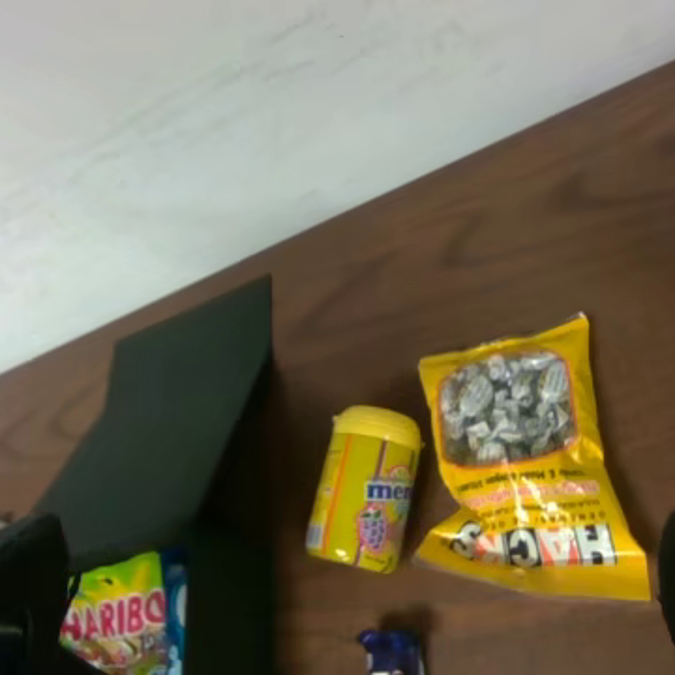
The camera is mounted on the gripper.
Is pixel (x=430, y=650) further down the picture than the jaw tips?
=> yes
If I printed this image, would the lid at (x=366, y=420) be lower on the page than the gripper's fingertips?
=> no
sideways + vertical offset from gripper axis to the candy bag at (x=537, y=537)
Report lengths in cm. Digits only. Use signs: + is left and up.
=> (-9.4, -15.6)
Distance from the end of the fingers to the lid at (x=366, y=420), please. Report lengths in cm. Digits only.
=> 27.7
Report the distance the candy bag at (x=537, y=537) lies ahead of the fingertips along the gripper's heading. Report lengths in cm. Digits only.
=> 17.3
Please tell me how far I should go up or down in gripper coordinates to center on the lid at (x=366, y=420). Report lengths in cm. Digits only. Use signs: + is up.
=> -13.1
